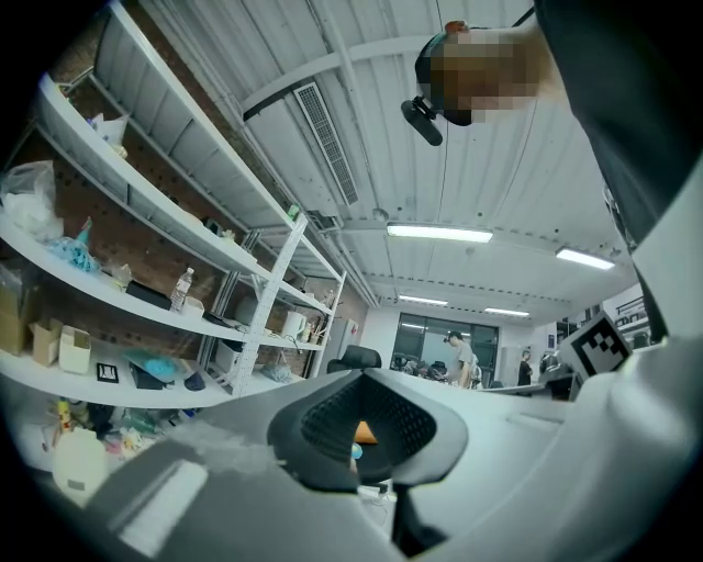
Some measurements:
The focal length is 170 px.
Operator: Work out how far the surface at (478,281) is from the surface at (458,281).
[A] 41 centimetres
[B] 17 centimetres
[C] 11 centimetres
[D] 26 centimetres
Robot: A
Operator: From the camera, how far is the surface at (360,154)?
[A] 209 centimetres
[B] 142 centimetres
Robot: B
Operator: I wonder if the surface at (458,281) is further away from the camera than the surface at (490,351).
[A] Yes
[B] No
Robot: B
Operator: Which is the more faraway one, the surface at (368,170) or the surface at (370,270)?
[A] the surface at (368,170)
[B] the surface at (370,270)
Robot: B
